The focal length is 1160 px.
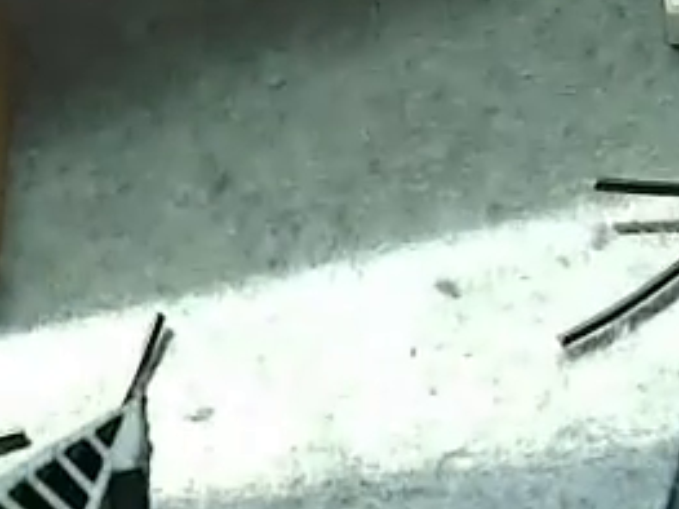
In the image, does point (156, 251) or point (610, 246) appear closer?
point (610, 246)

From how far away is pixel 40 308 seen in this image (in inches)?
15.48

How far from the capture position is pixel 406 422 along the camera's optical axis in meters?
0.33

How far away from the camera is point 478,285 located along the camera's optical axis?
1.157ft

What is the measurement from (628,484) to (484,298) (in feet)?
0.23

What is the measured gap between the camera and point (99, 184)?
0.42 m

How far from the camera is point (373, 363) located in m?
0.35

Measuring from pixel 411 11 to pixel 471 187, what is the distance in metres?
0.09

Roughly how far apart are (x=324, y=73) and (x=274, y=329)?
110 millimetres

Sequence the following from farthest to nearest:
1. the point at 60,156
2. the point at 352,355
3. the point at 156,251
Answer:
1. the point at 60,156
2. the point at 156,251
3. the point at 352,355

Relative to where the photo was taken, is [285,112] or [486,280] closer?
[486,280]

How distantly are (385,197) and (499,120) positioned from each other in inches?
1.79

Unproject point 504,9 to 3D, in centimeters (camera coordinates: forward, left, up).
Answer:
(42.2, -5.8, 8.7)

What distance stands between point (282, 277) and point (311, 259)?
0.01 m

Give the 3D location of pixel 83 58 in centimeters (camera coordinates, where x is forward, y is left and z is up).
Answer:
(46.7, 10.4, 8.0)

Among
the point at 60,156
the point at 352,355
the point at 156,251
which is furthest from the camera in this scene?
the point at 60,156

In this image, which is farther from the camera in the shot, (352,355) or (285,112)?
(285,112)

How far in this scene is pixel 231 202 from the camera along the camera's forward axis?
399 millimetres

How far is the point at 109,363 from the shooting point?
37.2cm

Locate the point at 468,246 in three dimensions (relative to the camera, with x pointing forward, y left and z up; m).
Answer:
(0.363, -0.039, 0.002)

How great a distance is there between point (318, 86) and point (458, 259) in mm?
98

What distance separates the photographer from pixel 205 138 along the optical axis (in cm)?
42.1

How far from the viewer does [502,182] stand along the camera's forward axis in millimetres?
374
